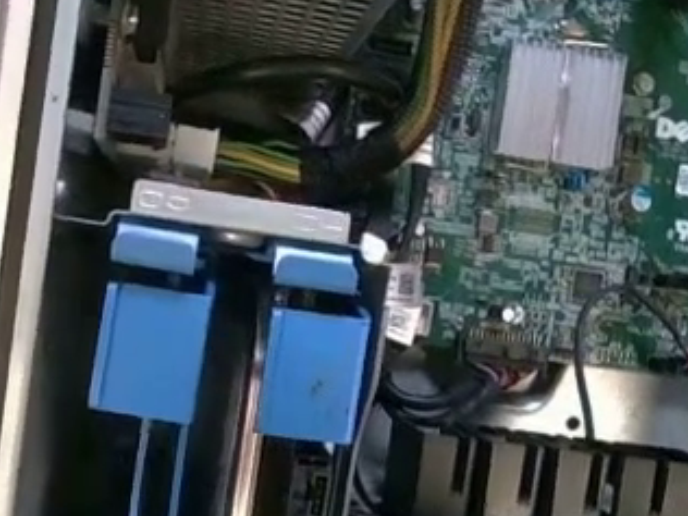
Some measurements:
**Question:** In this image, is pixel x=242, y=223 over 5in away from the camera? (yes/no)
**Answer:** yes

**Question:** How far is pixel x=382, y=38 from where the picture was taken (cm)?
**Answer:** 31.2cm.

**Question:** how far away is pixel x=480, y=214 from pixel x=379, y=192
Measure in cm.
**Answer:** I get 7.0cm.

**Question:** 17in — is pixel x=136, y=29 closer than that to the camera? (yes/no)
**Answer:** yes

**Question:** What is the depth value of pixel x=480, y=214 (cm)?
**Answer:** The camera is 32.6cm from pixel x=480, y=214.

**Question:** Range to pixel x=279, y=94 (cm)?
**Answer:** Roughly 32.0cm from the viewpoint.

